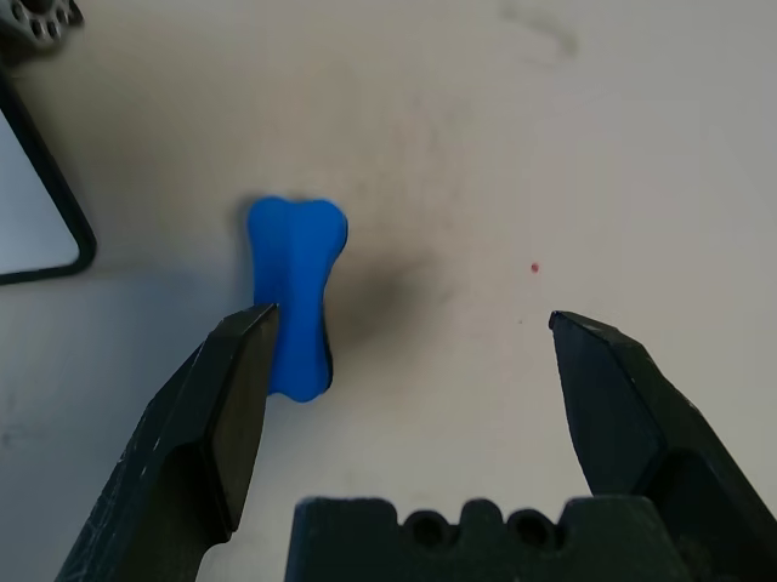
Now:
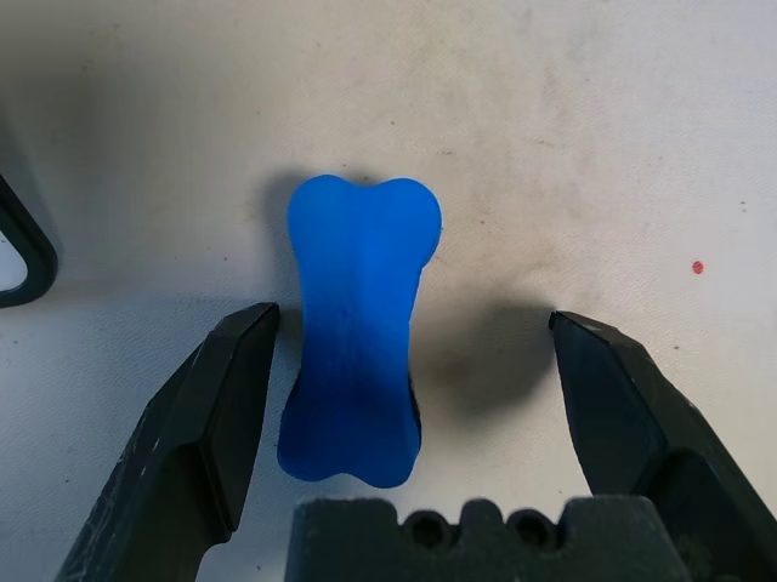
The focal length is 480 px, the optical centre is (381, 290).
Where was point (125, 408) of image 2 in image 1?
[135, 353]
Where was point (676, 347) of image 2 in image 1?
[520, 322]
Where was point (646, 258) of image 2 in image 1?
[498, 260]
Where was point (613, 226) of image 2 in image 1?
[474, 236]
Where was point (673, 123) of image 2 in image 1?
[516, 168]
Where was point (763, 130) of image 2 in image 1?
[578, 174]
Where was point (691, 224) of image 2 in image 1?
[529, 237]
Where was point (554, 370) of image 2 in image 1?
[434, 337]
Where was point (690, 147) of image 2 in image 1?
[528, 184]
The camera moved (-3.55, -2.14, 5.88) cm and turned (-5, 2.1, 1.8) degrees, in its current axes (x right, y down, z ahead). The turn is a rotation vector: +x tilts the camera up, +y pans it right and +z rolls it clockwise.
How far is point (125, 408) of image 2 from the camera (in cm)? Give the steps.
In image 1: (135, 353)
Lens distortion: small
Corrected for the turn = (135, 353) rotated by (5, -2.1, -1.8) degrees = (116, 320)
Disparity in y = 320 - 408 = -88 px
Pixels from centre = 320 - 290 = 30 px
Depth = (focal length * move down - pixels from centre * move ahead) / disparity = (480 * (-2.14) - 30 * 5.88) / (-88) = (-1027.2 - 176.4) / (-88) = -1203.6 / (-88) = 13.7 cm
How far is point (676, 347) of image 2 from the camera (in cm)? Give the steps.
In image 1: (520, 322)
Lens distortion: small
Corrected for the turn = (520, 322) rotated by (5, -2.1, -1.8) degrees = (501, 276)
Disparity in x = 501 - 676 = -175 px
Pixels from centre = 501 - 381 = 120 px
Depth = (focal length * move right - pixels from centre * move ahead) / disparity = (480 * (-3.55) - 120 * 5.88) / (-175) = (-1704 - 705.6) / (-175) = -2409.6 / (-175) = 13.8 cm
